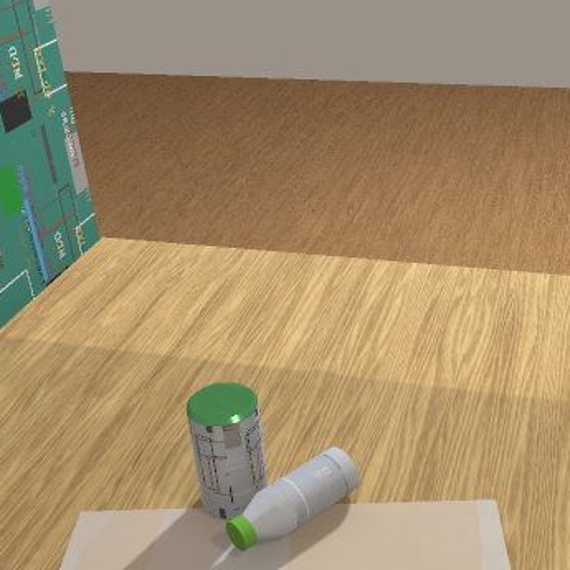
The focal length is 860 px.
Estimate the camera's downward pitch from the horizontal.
28°
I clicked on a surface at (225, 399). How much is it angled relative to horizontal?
0°
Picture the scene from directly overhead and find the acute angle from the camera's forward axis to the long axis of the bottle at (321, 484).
53°
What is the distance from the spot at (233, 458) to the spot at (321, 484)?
3 in
